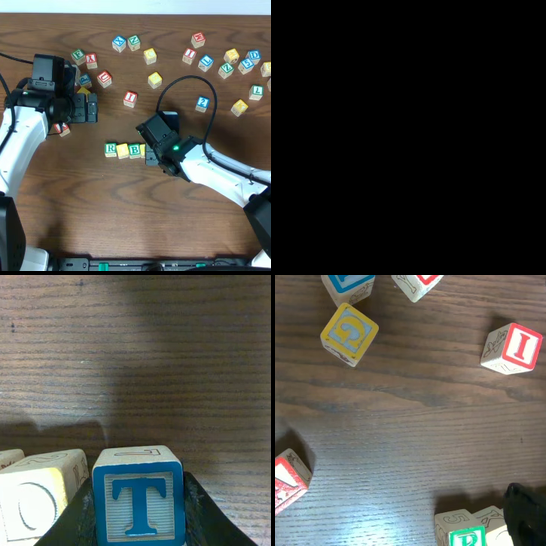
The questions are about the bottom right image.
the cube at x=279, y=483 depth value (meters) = 0.161
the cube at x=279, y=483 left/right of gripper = left
